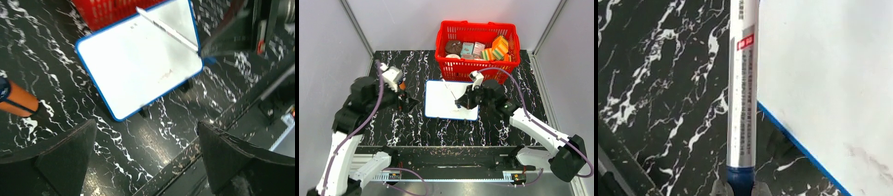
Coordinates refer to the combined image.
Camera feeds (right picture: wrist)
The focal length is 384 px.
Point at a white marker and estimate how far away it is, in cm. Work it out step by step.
Location: (745, 31)
Edge pixels: (727, 90), (756, 91)
Apparent size = sqrt((756 - 727)^2 + (91 - 90)^2) = 29 px
True size ≈ 1.0 cm
Distance = focal length * true size / apparent size = 384 * 1.0 / 29 = 13.2 cm
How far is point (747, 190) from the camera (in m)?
0.137
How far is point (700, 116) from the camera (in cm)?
44.0
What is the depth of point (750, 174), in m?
0.138
